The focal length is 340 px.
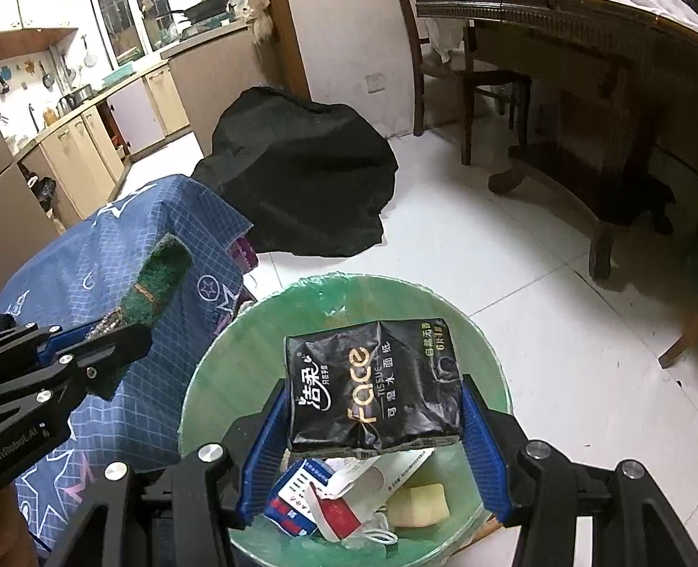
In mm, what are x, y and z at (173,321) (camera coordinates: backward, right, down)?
(-352, -203, 41)

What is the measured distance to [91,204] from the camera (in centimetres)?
166.4

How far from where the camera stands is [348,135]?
3.876ft

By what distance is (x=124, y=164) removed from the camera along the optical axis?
243.0 cm

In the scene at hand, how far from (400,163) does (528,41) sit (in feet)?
3.020

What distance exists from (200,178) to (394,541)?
1.370 m

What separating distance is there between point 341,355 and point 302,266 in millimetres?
982

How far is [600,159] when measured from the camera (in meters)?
0.761

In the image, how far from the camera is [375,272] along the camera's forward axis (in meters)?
0.997

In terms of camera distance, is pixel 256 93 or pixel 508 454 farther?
pixel 256 93

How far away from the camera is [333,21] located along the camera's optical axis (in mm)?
1146

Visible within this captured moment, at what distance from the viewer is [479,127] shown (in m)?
1.606

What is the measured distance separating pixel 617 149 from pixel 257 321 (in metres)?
1.009

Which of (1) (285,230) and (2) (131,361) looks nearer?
(2) (131,361)

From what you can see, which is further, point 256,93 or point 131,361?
point 256,93

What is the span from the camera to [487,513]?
0.481ft

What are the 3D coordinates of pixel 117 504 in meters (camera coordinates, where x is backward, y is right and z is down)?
(-0.048, -0.052, 0.046)

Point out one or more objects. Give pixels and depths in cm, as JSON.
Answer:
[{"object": "blue star-patterned cloth", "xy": [112, 248], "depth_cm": 37.8}, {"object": "black tissue pack", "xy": [372, 386], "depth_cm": 10.8}]
